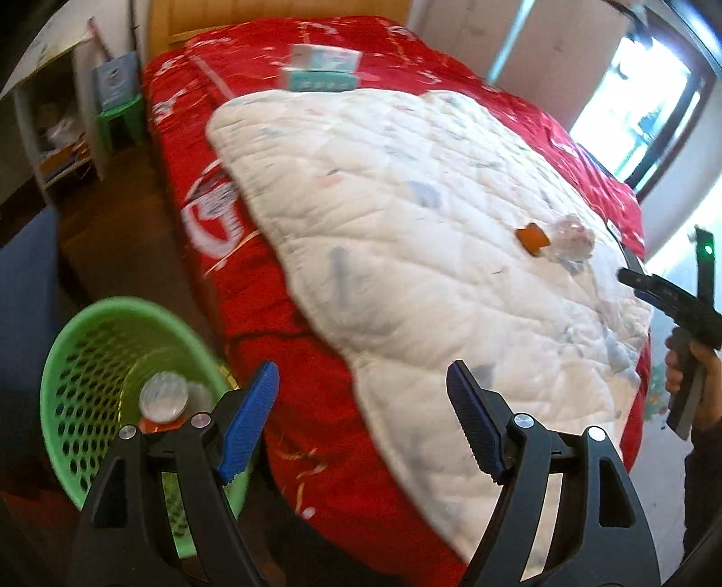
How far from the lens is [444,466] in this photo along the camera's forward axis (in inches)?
6.30

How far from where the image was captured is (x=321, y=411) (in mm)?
205

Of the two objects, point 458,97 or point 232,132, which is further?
point 458,97

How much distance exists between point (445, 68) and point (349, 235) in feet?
4.847

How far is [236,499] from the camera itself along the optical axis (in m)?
0.171

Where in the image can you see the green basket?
[68, 361]

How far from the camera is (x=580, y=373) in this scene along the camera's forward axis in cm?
19.6

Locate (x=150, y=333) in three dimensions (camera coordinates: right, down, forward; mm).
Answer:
(-245, 49, 250)

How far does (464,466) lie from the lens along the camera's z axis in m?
0.159

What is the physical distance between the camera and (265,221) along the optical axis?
25.1 cm

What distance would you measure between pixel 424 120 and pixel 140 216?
103.7 cm

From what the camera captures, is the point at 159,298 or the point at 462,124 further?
the point at 159,298

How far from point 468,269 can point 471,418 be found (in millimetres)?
162

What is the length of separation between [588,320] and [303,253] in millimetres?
321

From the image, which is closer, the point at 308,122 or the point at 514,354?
the point at 514,354

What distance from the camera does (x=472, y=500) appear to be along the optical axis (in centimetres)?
14.8

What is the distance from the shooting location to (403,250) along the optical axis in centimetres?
21.4

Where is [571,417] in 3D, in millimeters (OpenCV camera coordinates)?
(180, 109, 172)
